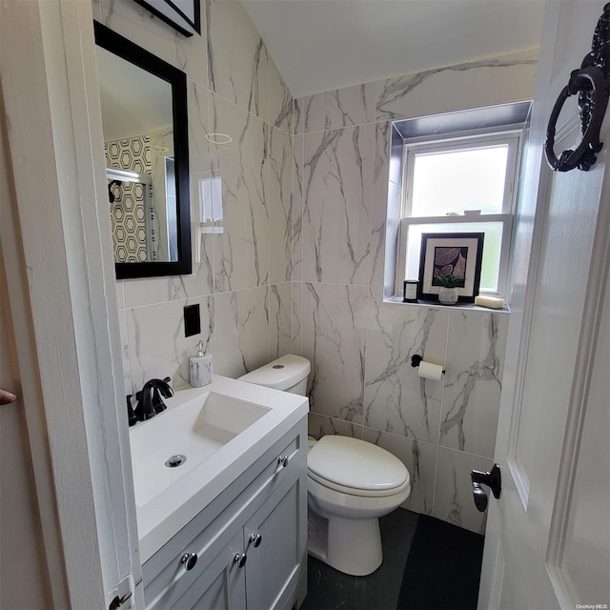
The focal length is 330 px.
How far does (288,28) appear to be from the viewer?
1503mm

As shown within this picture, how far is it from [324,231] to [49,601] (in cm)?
171

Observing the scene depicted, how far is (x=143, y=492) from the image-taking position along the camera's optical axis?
908mm

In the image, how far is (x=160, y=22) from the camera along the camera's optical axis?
1.13 metres

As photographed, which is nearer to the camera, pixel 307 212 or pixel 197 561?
pixel 197 561

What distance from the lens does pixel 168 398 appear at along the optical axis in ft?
3.95

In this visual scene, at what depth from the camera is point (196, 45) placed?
127 cm

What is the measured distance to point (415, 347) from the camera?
68.4 inches

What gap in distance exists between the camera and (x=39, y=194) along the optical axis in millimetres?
342

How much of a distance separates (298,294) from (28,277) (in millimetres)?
1681

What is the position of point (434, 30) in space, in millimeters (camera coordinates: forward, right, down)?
(1396, 539, -1147)

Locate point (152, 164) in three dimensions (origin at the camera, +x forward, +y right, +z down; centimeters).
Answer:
(116, -53, -49)

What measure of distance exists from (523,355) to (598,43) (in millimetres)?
493

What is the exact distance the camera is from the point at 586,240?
42 cm

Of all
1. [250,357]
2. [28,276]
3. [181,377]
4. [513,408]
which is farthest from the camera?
[250,357]

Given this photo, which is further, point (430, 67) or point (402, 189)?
point (402, 189)

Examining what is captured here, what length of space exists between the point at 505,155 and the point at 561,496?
69.3 inches

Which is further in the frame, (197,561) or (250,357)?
(250,357)

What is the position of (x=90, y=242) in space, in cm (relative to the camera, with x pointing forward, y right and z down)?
(40, -26, -7)

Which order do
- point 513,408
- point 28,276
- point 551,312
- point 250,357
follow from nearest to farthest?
point 28,276, point 551,312, point 513,408, point 250,357

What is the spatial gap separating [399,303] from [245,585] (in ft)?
4.31

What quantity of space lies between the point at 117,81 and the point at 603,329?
53.1 inches

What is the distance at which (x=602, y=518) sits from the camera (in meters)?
0.36
